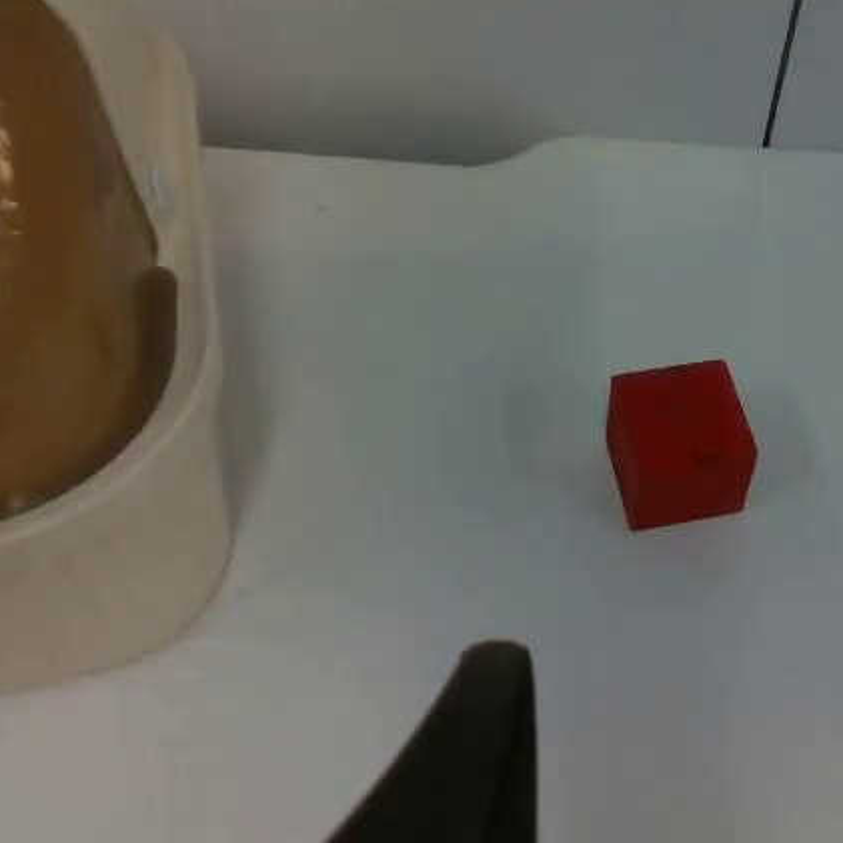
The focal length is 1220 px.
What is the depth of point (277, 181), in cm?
64.2
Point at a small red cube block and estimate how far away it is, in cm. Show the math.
Pixel: (681, 443)
Endpoints: (668, 370), (695, 520)
Size in pixels = sqrt((695 - 668)**2 + (520 - 370)**2) = 152 px
Physical size ~ 6.5 cm
Distance from the camera = focal length * physical size / size in pixels = 1220 * 6.5 / 152 = 52.2 cm
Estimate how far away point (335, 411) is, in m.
0.553
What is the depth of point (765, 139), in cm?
66.5
